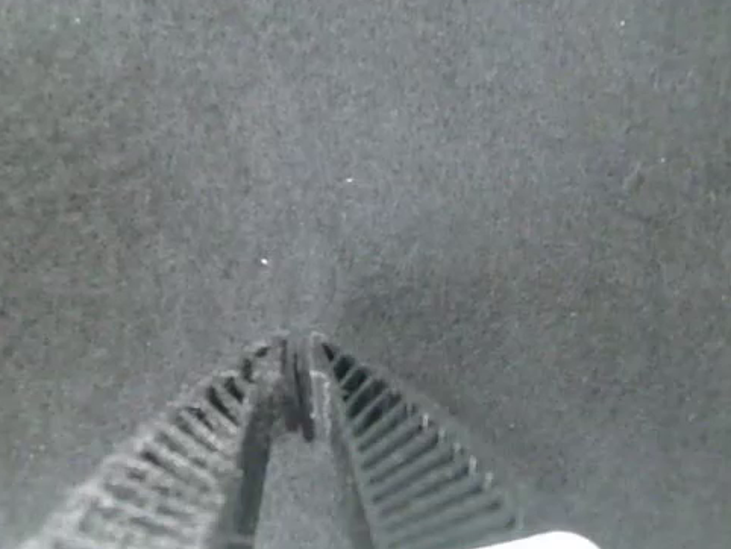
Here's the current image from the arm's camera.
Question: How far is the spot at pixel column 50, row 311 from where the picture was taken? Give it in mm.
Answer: Approximately 147mm.

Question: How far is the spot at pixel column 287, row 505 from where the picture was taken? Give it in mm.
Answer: Approximately 146mm.

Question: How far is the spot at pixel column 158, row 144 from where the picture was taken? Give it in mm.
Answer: Approximately 145mm.

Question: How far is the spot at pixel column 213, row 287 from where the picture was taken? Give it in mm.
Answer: Approximately 147mm.

